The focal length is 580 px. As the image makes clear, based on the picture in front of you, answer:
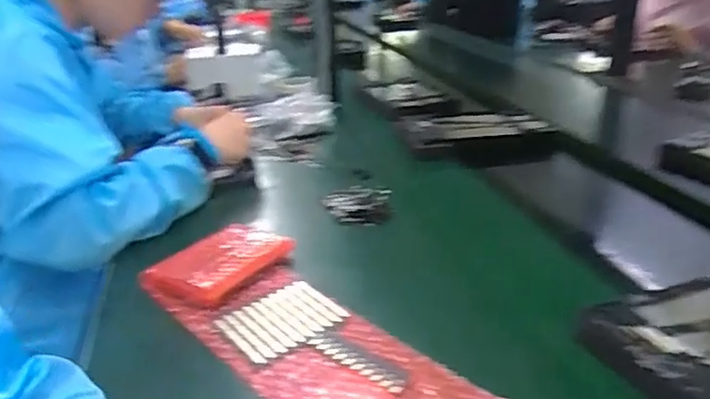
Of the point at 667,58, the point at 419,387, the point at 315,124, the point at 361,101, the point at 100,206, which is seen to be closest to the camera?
the point at 419,387

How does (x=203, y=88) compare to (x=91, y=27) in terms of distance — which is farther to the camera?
(x=203, y=88)

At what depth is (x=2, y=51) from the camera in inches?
25.44

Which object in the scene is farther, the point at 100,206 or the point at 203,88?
the point at 203,88

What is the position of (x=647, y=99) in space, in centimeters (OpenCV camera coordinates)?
(63.2, -21.7, 124.2)

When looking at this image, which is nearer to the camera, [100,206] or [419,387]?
[419,387]

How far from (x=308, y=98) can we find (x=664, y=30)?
1.091m

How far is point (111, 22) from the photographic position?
0.813 metres

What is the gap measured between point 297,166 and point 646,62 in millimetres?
1185

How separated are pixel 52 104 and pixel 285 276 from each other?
0.329m

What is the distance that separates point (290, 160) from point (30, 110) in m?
0.369

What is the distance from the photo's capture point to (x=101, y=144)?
666 mm

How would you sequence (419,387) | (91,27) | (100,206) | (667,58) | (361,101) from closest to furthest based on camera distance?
(419,387) → (100,206) → (91,27) → (361,101) → (667,58)

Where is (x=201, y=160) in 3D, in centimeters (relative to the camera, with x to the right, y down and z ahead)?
(-20.8, -5.3, 77.6)

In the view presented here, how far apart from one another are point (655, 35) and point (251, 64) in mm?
1105

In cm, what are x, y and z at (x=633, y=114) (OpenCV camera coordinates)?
(61.0, -18.6, 126.0)

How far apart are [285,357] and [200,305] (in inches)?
4.88

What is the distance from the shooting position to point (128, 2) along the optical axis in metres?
0.809

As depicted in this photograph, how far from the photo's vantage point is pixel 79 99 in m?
0.658

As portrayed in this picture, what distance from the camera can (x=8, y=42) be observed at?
2.141 feet

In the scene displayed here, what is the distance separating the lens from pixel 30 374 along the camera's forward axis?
0.326m

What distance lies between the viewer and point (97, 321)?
0.616 meters

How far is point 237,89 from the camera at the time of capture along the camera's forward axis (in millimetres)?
1233
